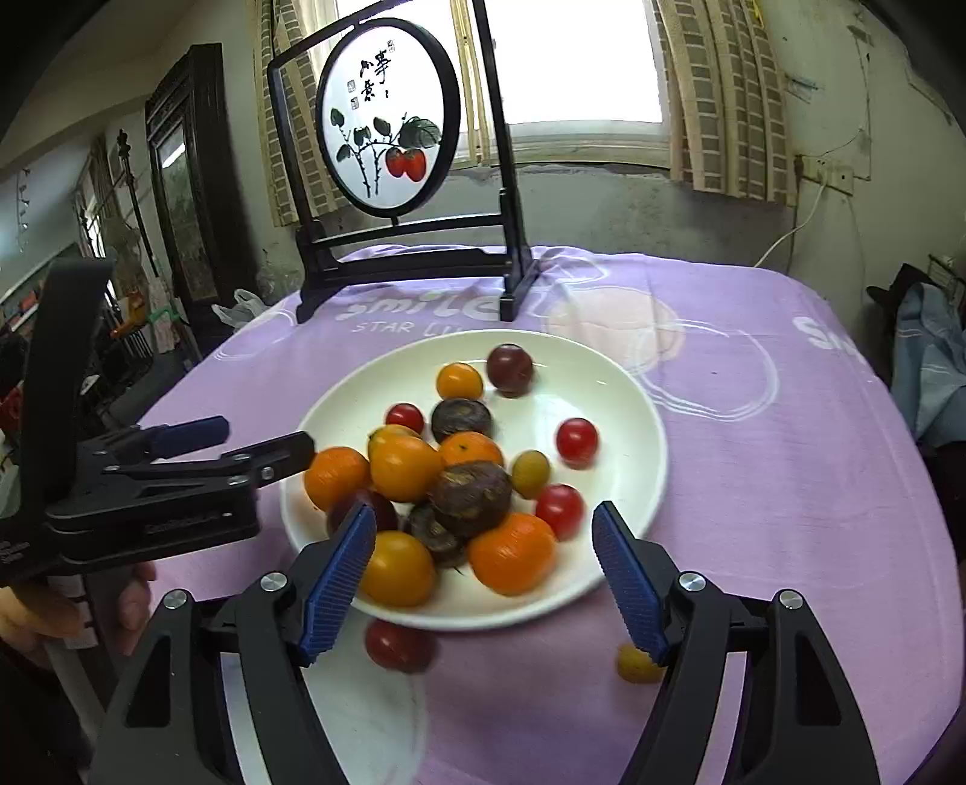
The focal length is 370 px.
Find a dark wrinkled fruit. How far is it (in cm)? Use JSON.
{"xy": [471, 494], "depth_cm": 17.1}
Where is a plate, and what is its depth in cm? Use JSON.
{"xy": [578, 383], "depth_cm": 28.6}
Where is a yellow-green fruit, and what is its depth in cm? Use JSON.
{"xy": [531, 467], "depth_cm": 21.5}
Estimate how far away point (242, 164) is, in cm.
106.4
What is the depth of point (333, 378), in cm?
36.9
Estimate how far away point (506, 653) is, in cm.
15.8
